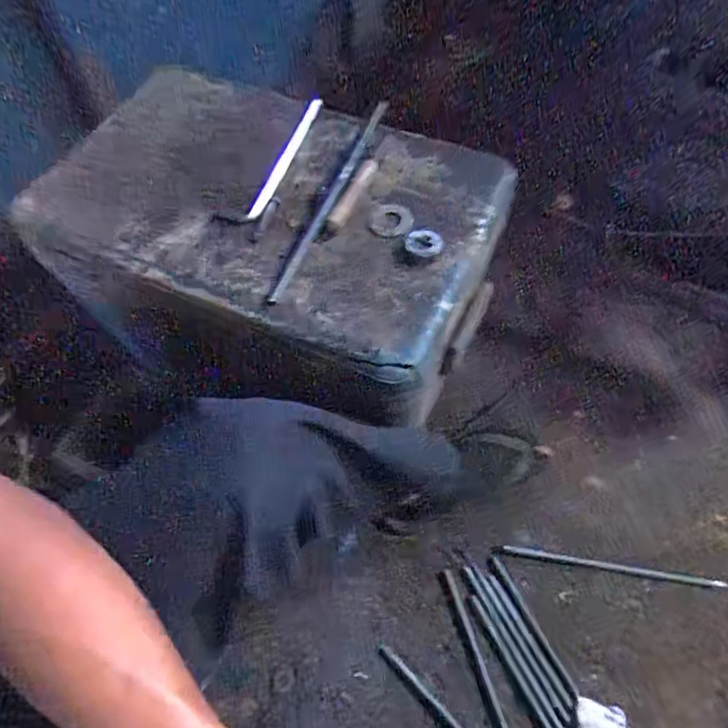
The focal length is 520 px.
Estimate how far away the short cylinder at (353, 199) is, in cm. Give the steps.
Edges: (376, 160), (329, 231)
True span ≈ 9.0 cm
Span in pixels = √((376 - 329)² + (231 - 160)²) = 85 px
Distance = focal length × true span / span in pixels = 520 × 9.0 / 85 = 55.1 cm
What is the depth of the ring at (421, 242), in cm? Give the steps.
Edges: (403, 243), (444, 243)
True span ≈ 4.0 cm
Span in pixels = 444 - 403 = 41 px
Distance = focal length × true span / span in pixels = 520 × 4.0 / 41 = 50.7 cm
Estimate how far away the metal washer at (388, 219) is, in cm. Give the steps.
Edges: (368, 221), (414, 221)
True span ≈ 4.7 cm
Span in pixels = 414 - 368 = 46 px
Distance = focal length × true span / span in pixels = 520 × 4.7 / 46 = 53.1 cm
